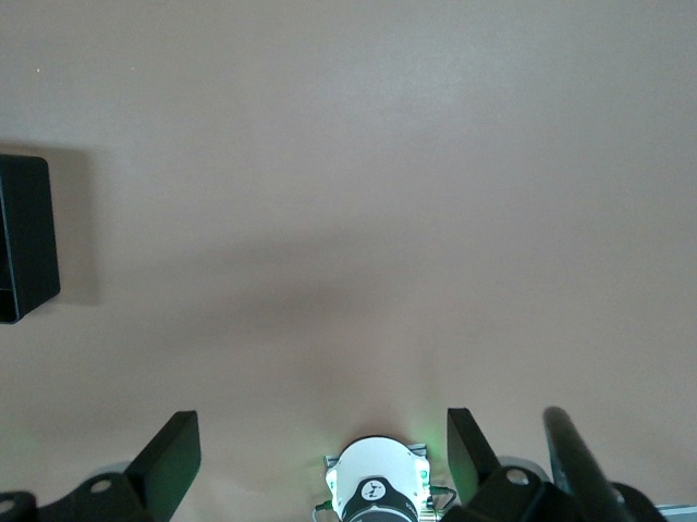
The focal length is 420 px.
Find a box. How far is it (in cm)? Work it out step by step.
Location: (23, 234)
Edges: (30, 157), (30, 311)
Span in the image = 311 − 157 = 154 px
Real span ≈ 22.7 cm
Depth = focal length × real span / span in the image = 420 × 22.7 / 154 = 61.9 cm
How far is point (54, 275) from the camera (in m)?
0.679
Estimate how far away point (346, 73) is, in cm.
59.7
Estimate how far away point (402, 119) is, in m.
0.611
